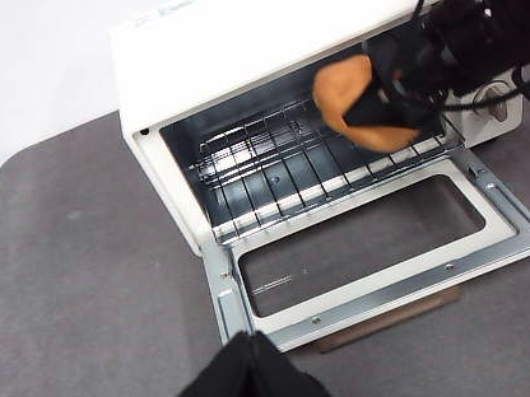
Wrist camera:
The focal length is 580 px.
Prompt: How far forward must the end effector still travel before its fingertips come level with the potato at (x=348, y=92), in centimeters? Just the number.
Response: 39

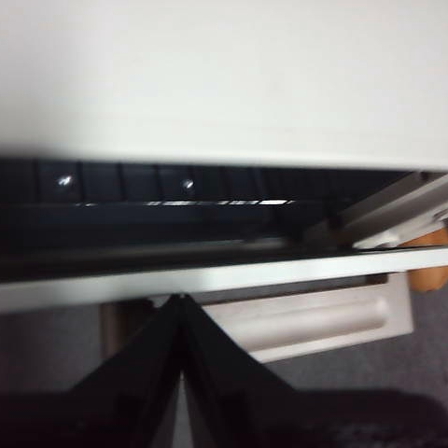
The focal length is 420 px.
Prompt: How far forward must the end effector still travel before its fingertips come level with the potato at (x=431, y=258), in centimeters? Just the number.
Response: 9

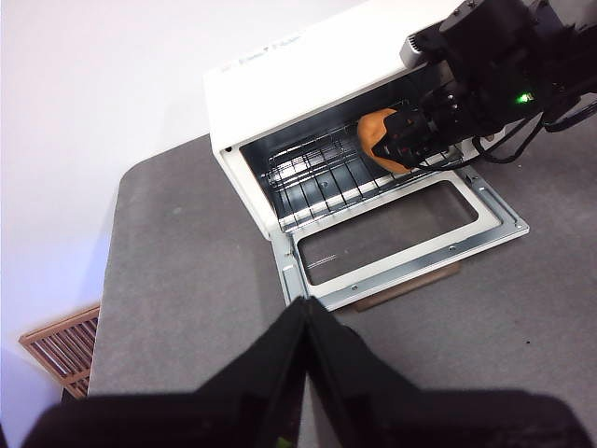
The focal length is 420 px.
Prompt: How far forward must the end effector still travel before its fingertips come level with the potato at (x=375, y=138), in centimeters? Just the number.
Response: 43

